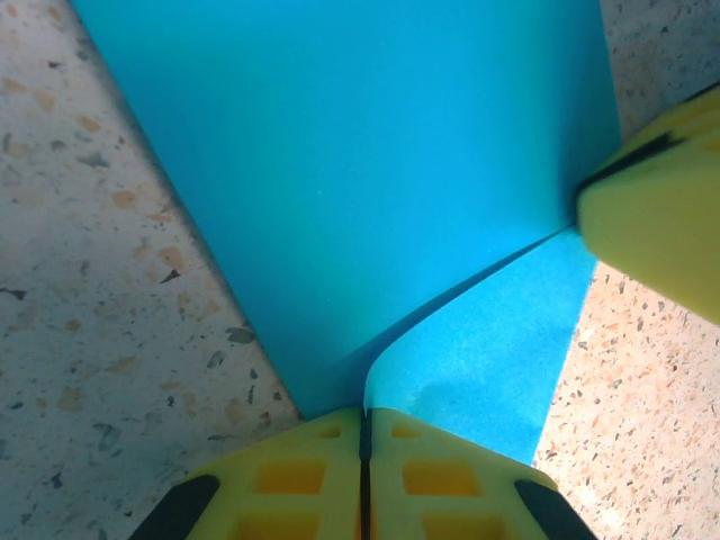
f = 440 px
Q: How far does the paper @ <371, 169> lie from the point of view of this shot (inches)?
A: 3.3 in
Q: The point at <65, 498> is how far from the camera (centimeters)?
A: 7.3 cm
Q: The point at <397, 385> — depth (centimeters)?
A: 9.5 cm
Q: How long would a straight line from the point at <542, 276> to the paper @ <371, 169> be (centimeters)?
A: 5.2 cm
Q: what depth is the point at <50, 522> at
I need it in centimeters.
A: 7.3 cm
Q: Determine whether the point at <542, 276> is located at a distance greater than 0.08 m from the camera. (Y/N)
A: Y
